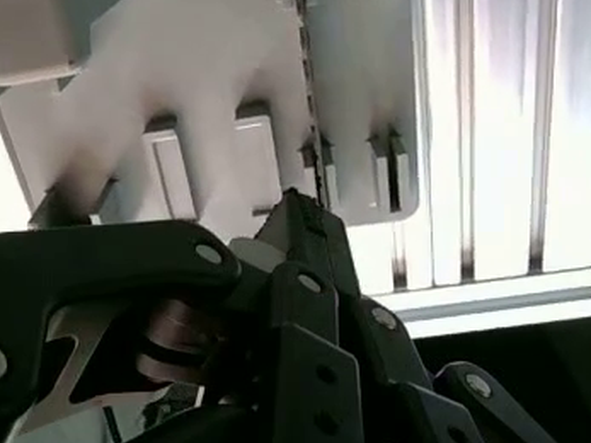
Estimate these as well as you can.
Operator: Find how much deeper the spot at pixel (261,109) is than the spot at pixel (290,324) in this image.
1. 45 centimeters 2. 24 centimeters
Robot: 2
Operator: If you measured from the camera, would the spot at pixel (24,2) or the spot at pixel (544,382) be closer?
1. the spot at pixel (544,382) 2. the spot at pixel (24,2)
Robot: 2
Operator: For this image, determine the depth of the spot at pixel (292,179).
1. 56 centimeters 2. 36 centimeters
Robot: 2
Operator: Depth to the spot at pixel (431,70), please.
1. 16 centimeters 2. 35 centimeters
Robot: 2
Operator: How far into the scene is the spot at pixel (263,103), counting from the camera?
1. 58 centimeters 2. 35 centimeters
Robot: 2
Operator: What's the as-the-crow-flies distance from the spot at pixel (24,2) to the spot at pixel (263,103)?
1. 10 centimeters 2. 17 centimeters 3. 6 centimeters
Robot: 2
